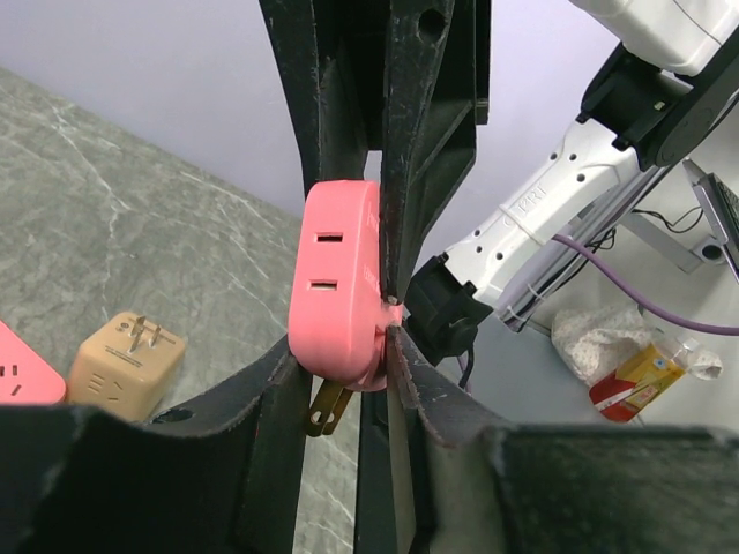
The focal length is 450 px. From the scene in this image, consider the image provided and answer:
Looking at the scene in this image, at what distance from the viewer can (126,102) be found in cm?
66.2

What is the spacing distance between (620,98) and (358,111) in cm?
34.9

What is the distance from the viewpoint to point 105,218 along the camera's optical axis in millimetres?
493

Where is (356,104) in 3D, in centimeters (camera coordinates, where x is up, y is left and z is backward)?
(5.9, 0.4, -15.3)

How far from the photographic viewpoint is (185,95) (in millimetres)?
655

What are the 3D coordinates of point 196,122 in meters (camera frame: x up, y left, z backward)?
(0.236, 0.257, -0.676)

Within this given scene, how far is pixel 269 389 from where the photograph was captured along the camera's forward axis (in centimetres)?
8.9

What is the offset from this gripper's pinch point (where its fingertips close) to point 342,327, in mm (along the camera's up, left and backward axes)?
(7, 0, 42)

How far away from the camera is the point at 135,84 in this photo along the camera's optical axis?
649mm

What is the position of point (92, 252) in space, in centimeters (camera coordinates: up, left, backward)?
(2.8, 27.3, -44.5)

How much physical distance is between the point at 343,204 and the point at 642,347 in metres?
0.794

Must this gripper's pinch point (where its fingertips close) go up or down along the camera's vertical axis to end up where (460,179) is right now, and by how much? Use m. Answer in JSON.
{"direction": "up", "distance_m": 0.055}

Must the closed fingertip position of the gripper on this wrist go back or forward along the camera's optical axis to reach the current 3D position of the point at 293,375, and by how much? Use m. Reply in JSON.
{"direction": "back", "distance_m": 0.046}

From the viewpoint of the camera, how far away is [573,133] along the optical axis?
421mm

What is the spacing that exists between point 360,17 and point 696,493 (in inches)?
5.62

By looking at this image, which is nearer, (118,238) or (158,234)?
(118,238)

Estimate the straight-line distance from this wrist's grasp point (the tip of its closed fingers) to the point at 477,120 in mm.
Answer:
97

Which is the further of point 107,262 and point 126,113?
point 126,113

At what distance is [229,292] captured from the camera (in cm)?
50.6

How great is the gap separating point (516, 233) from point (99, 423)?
436 millimetres

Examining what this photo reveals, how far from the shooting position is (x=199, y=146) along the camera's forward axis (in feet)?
2.275

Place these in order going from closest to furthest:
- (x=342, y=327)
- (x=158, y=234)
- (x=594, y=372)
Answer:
(x=342, y=327)
(x=158, y=234)
(x=594, y=372)

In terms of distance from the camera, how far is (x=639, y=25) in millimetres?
301

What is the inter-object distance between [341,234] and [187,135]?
66.4 cm

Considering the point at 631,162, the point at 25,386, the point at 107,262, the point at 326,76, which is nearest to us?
the point at 326,76

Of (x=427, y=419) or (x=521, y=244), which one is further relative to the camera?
(x=521, y=244)

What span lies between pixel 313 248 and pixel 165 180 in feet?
1.891
